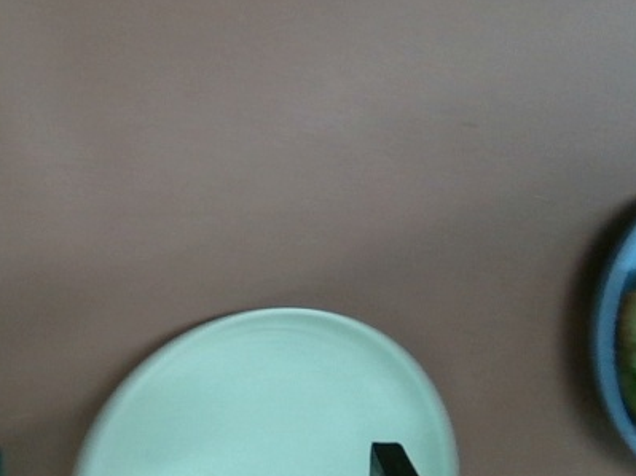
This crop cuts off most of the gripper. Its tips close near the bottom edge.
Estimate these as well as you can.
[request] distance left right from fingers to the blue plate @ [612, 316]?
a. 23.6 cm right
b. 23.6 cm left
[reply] a
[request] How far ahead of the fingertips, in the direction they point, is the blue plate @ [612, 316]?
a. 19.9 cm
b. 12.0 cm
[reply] a
